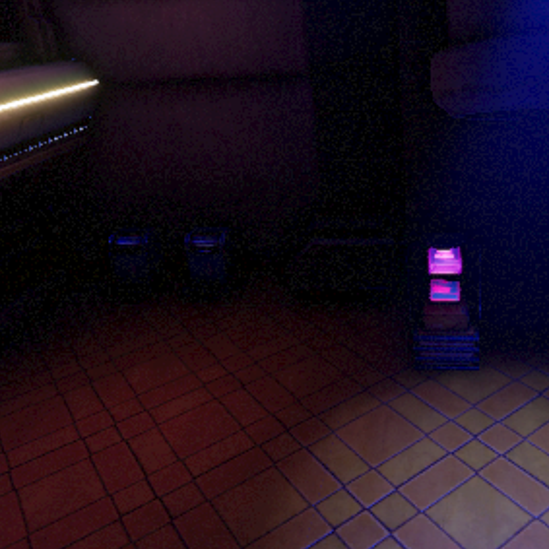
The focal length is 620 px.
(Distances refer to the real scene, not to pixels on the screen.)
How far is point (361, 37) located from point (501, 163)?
478 centimetres

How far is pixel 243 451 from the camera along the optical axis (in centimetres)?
866

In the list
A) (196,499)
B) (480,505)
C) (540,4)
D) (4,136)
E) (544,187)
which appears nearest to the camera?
(540,4)

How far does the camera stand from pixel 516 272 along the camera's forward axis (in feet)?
31.2

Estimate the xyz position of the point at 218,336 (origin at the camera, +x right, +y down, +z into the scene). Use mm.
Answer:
(-883, 993, 11425)

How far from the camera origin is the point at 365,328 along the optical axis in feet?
35.8

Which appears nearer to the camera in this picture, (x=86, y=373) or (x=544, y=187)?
(x=544, y=187)

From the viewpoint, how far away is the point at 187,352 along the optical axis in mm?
11104

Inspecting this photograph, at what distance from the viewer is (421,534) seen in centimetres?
698

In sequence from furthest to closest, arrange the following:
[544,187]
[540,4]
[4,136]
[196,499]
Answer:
[4,136], [544,187], [196,499], [540,4]

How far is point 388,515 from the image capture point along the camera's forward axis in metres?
7.29

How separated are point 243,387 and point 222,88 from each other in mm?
5919

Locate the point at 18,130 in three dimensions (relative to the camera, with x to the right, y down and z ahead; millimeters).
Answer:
(-4201, -2500, 10990)

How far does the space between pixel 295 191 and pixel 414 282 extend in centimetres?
427

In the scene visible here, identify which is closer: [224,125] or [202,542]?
[202,542]

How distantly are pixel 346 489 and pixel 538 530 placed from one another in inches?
86.5

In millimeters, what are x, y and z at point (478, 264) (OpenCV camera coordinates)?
(3062, -163, 8970)

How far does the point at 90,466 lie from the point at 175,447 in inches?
41.6

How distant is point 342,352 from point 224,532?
12.0 ft

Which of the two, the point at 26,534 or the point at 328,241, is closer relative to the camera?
the point at 26,534

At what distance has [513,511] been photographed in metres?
7.01

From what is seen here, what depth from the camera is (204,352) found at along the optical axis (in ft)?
36.2

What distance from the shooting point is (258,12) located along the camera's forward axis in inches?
450
